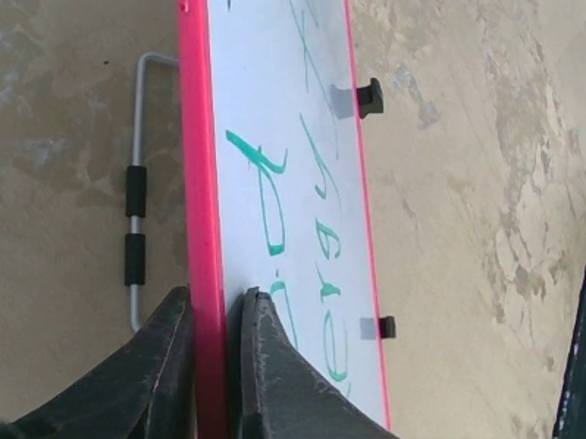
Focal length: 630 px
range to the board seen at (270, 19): 200 mm
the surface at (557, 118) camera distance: 633 mm
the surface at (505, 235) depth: 543 mm
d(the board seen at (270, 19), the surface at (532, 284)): 433 mm
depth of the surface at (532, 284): 558 mm
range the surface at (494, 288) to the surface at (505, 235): 51 mm
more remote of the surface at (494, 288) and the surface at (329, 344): the surface at (494, 288)
